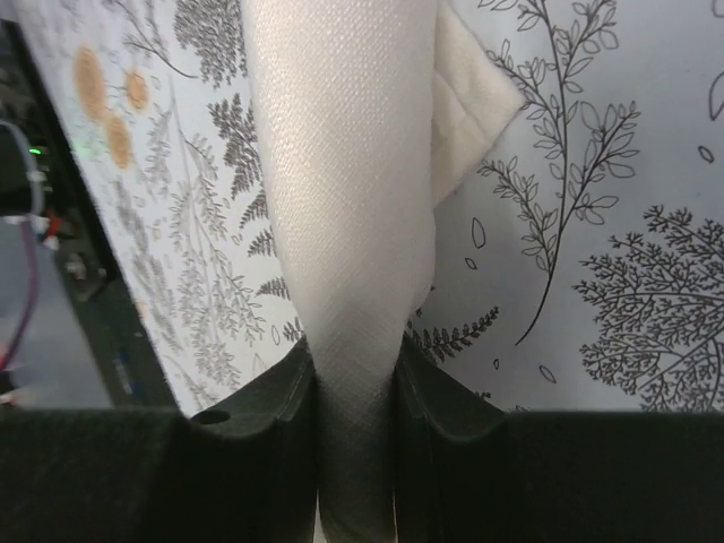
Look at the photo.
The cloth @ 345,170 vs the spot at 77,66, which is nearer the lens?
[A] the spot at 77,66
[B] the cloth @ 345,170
B

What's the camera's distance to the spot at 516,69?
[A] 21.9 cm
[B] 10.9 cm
B

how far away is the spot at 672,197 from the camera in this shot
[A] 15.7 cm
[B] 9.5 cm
B

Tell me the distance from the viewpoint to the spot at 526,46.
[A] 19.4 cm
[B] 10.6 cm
B

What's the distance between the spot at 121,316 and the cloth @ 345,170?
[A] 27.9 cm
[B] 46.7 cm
A

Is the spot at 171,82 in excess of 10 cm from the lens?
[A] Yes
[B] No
A

